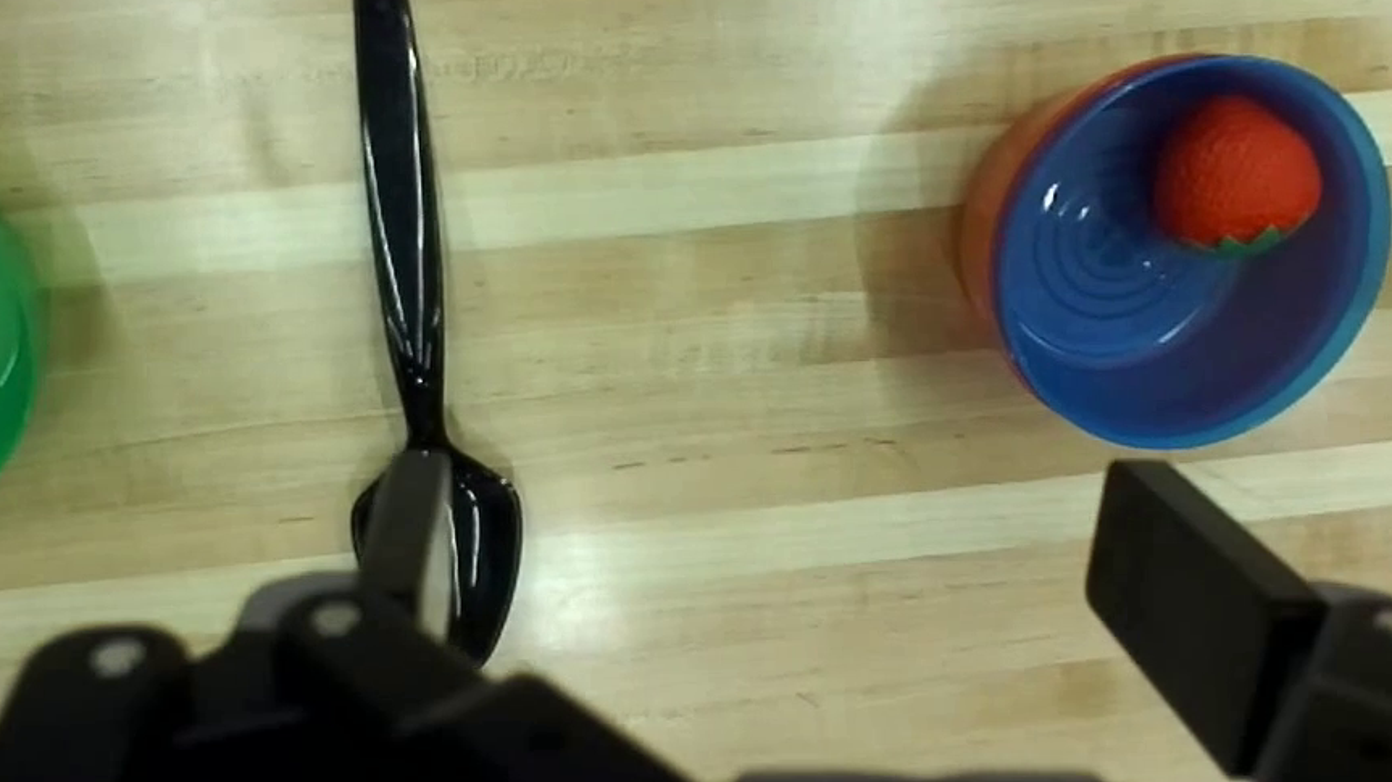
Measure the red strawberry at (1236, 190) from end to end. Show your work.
Actual span ~ 4.5 cm
Edge pixels: (1221, 98), (1246, 244)
Span in the image = sqrt((1246 - 1221)**2 + (244 - 98)**2) = 148 px
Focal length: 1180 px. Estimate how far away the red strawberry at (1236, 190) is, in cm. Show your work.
Depth = focal length * actual span / span in the image = 1180 * 4.5 / 148 = 35.9 cm
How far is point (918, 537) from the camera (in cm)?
43.9
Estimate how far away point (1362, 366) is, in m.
0.44
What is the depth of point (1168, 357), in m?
0.41
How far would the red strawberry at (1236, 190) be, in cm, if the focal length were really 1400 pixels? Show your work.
Depth = focal length * actual span / span in the image = 1400 * 4.5 / 148 = 42.6 cm
